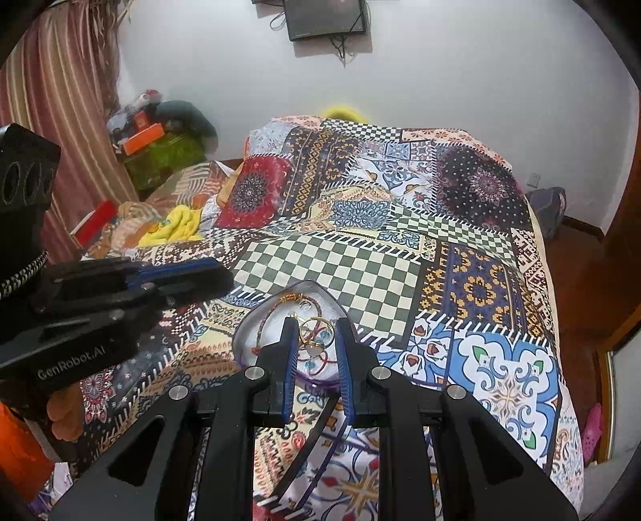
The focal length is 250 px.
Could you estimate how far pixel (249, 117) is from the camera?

Around 133.6 centimeters

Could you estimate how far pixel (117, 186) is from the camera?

Around 132.8 centimeters

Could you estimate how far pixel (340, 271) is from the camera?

Around 26.6 centimeters

